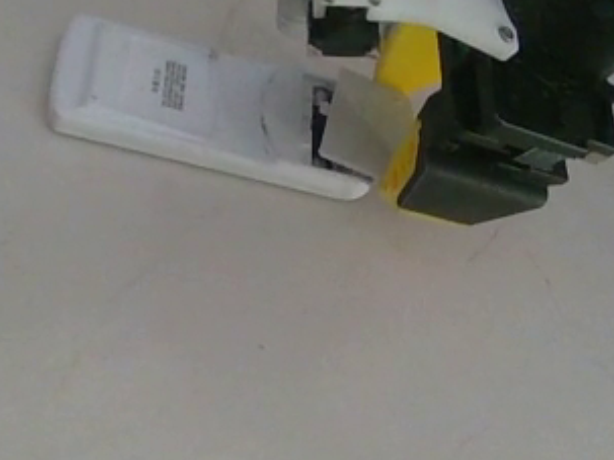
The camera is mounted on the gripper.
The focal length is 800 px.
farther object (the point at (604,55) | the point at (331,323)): the point at (331,323)
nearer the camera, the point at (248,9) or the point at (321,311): the point at (321,311)
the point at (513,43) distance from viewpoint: 26.5 cm
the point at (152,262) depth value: 30.9 cm
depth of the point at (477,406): 34.2 cm
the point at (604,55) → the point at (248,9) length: 18.5 cm
